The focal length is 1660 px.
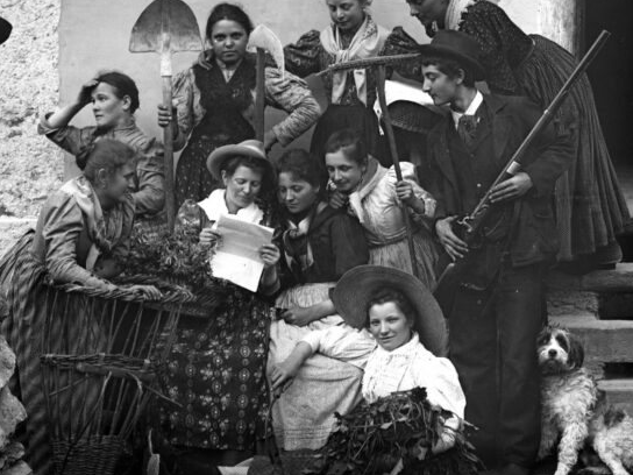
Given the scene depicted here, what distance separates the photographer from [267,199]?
939 cm

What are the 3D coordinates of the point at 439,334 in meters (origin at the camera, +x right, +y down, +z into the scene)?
(0.67, 0.53, 9.09)

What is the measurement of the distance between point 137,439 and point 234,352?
712 millimetres

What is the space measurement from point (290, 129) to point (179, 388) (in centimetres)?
164

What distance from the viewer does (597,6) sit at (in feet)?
31.8

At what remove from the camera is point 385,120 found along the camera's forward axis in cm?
934

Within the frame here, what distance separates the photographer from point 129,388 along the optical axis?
906 centimetres

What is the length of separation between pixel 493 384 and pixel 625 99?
1.88 m

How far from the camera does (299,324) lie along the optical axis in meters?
9.35

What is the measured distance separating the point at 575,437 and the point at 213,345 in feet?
6.71

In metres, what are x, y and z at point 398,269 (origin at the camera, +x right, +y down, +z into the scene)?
(0.45, 0.18, 9.15)

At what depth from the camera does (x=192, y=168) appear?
960 centimetres

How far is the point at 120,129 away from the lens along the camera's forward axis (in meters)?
9.65

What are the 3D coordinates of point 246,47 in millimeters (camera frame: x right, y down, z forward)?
(-406, -1099, 9590)

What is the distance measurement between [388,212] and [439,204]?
0.29m

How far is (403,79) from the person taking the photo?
9424mm

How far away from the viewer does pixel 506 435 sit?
9.17 m

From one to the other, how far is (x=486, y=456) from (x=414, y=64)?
7.34ft
